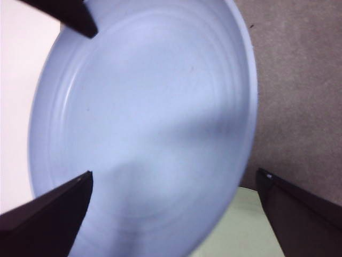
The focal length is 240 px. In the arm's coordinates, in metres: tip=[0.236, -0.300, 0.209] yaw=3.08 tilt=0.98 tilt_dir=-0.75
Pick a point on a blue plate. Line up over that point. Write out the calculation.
Blue plate: pixel (150, 107)
Spot straight below the gripper: (222, 177)
Offset right in the picture ≈ -0.052 m
Offset up in the picture ≈ 0.056 m
Picture right, in the arm's axes = (cos(yaw), sin(yaw)) = (cos(3.08), sin(3.08)) = (-0.998, 0.062)
Picture up, in the arm's axes = (-sin(yaw), cos(yaw)) = (-0.062, -0.998)
Move = offset right × picture right + offset up × picture up = -0.052 × (-0.998, 0.062) + 0.056 × (-0.062, -0.998) = (0.048, -0.059) m
Goal = tip + move = (0.236, -0.300) + (0.048, -0.059) = (0.284, -0.359) m
Distance to move = √(0.048² + (-0.059)²) = 0.076 m
Lined up before the move (within 0.02 m)? 0.076 ≥ 0.02, so no
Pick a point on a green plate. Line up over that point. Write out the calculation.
Green plate: pixel (240, 231)
Spot straight below the gripper: (222, 177)
Offset right in the picture ≈ -0.093 m (measured in the arm's xy plane; from this camera angle, the point appears right of the landing spot)
Offset up in the picture ≈ -0.067 m
Picture right, in the arm's axes = (cos(yaw), sin(yaw)) = (cos(3.08), sin(3.08)) = (-0.998, 0.062)
Picture up, in the arm's axes = (-sin(yaw), cos(yaw)) = (-0.062, -0.998)
Move = offset right × picture right + offset up × picture up = -0.093 × (-0.998, 0.062) + (-0.067) × (-0.062, -0.998) = (0.097, 0.061) m
Goal = tip + move = (0.236, -0.300) + (0.097, 0.061) = (0.333, -0.239) m
Distance to move = √(0.097² + 0.061²) = 0.115 m
Lined up before the move (within 0.02 m)? 0.115 ≥ 0.02, so no
